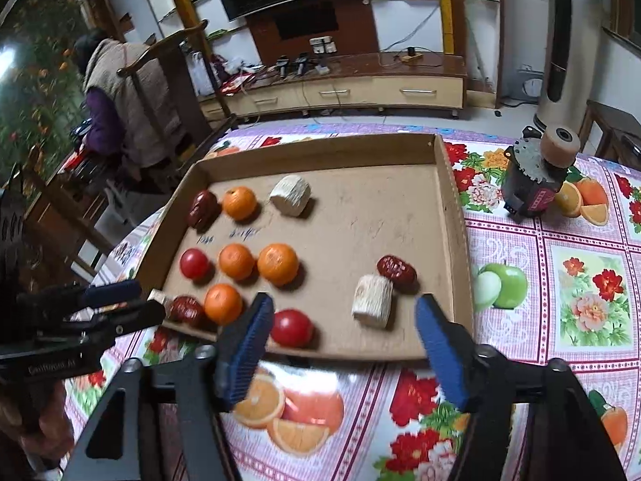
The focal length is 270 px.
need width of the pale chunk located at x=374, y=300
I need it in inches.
Around 1.0 in, I'd say.
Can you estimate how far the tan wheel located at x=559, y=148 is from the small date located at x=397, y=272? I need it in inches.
Roughly 6.3 in in a straight line.
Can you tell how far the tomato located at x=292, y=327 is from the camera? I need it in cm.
The depth is 17.2 cm.
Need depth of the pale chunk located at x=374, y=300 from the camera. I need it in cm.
Estimated at 17.3 cm.
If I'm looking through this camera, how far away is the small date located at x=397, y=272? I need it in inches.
The depth is 7.5 in.
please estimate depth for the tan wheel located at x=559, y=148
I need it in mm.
Its depth is about 151 mm.
